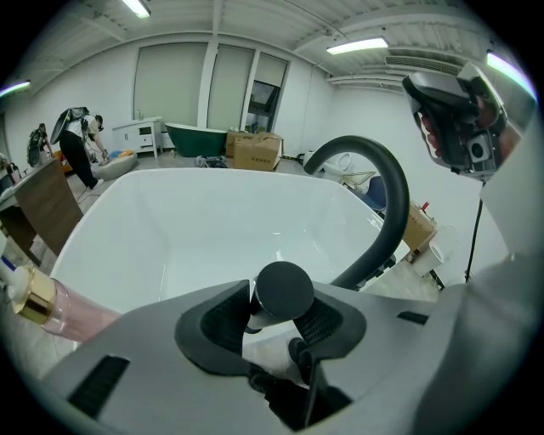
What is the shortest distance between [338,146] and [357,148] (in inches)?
1.41

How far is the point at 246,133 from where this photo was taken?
238.5 centimetres

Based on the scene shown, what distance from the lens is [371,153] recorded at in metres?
0.112

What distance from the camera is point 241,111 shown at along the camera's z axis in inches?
97.00

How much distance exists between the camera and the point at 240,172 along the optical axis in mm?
690

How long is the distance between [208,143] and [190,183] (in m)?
2.167

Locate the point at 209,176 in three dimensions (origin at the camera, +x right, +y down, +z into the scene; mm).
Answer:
(-319, -230, 638)

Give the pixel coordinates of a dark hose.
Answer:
(394, 195)

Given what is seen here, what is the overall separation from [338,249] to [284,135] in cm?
330.1

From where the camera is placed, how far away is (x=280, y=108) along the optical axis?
2.569m

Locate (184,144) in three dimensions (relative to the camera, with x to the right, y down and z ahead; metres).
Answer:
(-1.586, -1.422, 1.969)

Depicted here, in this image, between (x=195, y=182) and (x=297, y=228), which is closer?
(x=195, y=182)

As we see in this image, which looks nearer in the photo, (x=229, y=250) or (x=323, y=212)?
(x=229, y=250)

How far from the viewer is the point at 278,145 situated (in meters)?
2.085

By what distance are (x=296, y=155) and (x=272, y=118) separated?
49.76 inches

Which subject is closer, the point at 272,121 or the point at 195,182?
the point at 195,182

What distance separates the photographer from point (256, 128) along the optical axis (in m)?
2.935

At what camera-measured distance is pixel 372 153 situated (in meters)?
0.111
